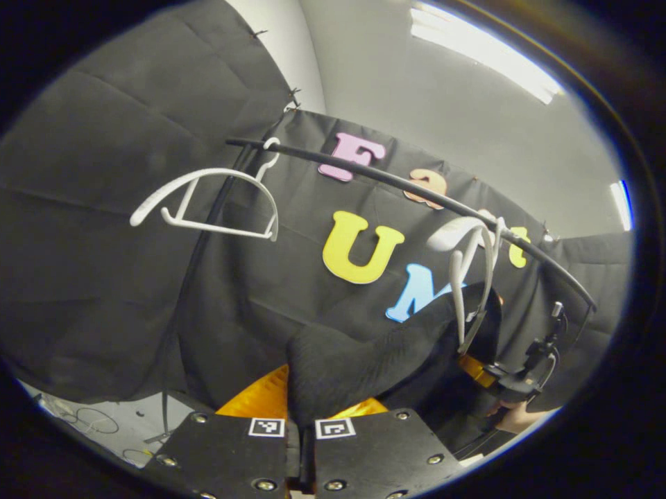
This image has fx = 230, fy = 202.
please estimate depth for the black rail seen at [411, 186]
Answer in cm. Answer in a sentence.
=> Relative to the camera, the black rail seen at [411, 186] sits at a depth of 30.5 centimetres.
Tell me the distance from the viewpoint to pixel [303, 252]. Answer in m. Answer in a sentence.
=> The estimated depth of pixel [303, 252] from the camera is 0.964 metres.
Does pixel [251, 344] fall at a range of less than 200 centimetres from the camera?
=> yes
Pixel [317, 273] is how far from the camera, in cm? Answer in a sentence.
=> The estimated depth of pixel [317, 273] from the camera is 95.3 centimetres.
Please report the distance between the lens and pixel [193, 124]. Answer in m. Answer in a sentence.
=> Measured from the camera, pixel [193, 124] is 0.573 metres away.
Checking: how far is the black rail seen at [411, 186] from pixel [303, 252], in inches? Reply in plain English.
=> Straight-line distance, the black rail seen at [411, 186] to pixel [303, 252]: 28.1 inches.
